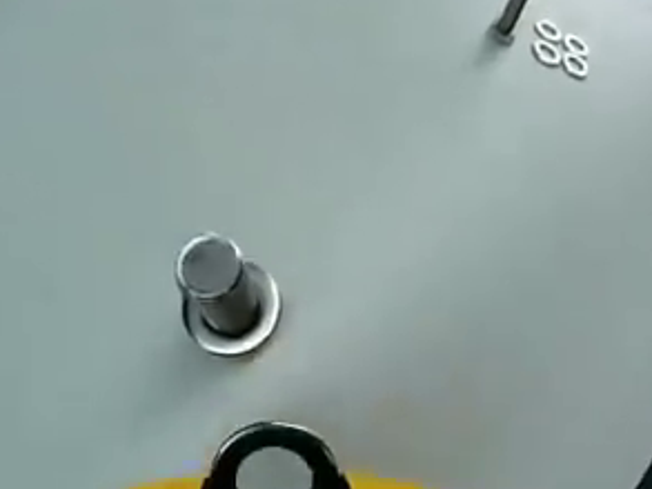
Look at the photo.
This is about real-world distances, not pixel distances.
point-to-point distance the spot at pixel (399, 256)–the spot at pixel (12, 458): 0.190 meters
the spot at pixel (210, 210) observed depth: 0.197 meters
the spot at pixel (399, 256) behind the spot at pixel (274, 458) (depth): 0.031 meters
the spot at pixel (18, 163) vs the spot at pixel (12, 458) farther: the spot at pixel (18, 163)
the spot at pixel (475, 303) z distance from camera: 0.193 meters
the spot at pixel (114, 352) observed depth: 0.174 meters
